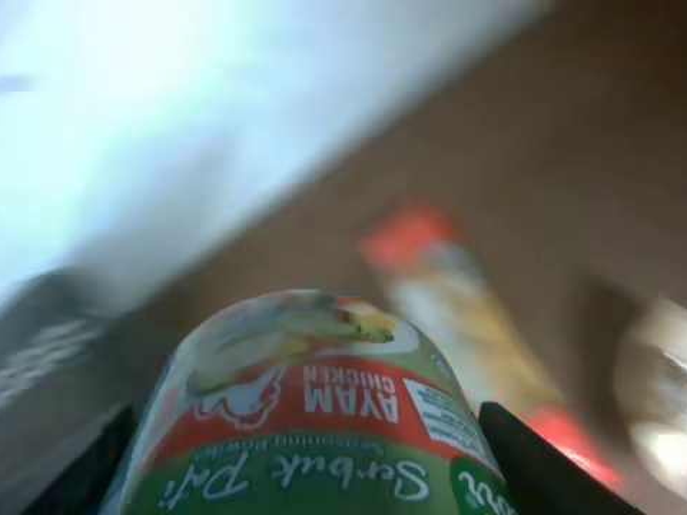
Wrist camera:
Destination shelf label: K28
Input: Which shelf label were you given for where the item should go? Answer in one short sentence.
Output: The item should go to shelf K28.
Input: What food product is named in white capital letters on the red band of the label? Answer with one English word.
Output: Chicken
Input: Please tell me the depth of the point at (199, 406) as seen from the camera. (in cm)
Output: About 6.6 cm from the camera.
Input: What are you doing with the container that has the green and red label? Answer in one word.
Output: Holding
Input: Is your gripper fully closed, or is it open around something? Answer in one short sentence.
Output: It is open around a container held between the fingers.
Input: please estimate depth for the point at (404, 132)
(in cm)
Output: That's 58.1 cm.
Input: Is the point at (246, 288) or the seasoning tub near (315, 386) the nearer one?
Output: The seasoning tub near (315, 386) is closer.
